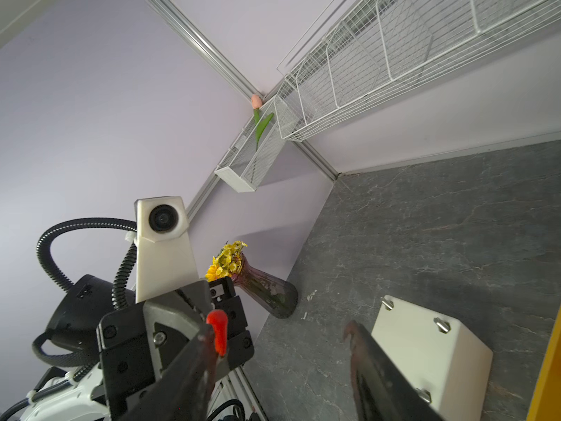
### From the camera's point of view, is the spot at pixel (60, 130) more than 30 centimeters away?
yes

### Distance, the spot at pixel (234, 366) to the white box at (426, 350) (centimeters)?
25.9 centimeters

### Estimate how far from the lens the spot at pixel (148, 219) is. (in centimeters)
15.7 centimeters

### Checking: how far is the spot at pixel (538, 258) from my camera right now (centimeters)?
35.4 centimeters

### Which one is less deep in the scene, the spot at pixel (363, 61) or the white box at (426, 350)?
the white box at (426, 350)

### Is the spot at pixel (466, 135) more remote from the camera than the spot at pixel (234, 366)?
yes

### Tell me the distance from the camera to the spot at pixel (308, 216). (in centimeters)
90.0 centimeters

